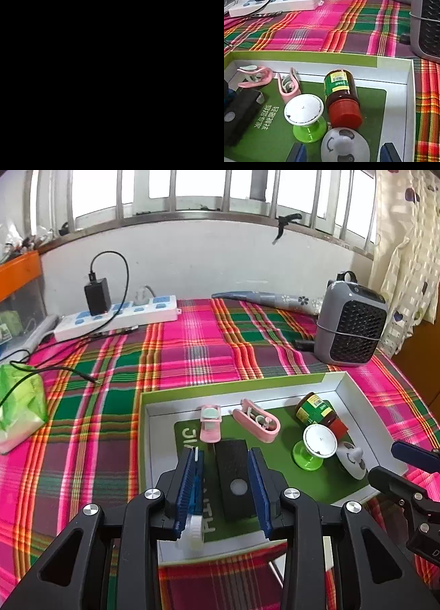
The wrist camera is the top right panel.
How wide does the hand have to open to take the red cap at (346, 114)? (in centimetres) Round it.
3 centimetres

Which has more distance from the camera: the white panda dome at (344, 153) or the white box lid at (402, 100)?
the white box lid

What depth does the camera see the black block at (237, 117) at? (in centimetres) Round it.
18 centimetres

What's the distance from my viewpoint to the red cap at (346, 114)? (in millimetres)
162 millimetres

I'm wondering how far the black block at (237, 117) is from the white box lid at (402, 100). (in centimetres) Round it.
17 centimetres

